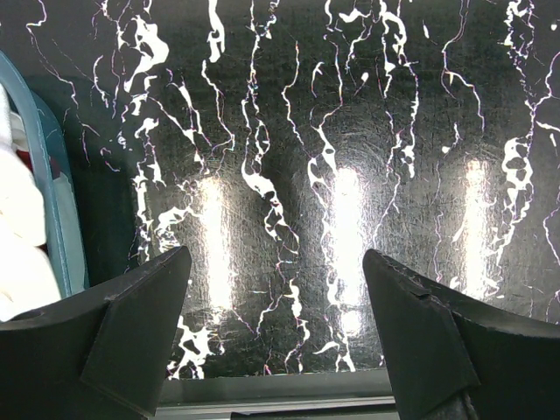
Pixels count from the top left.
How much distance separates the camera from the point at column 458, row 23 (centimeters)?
26.9cm

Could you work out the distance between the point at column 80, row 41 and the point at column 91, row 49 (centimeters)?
1.0cm

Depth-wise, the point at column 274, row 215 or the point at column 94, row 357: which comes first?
The point at column 94, row 357

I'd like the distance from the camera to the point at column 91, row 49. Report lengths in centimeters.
27.0cm

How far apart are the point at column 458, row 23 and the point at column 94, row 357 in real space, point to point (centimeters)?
32.4cm

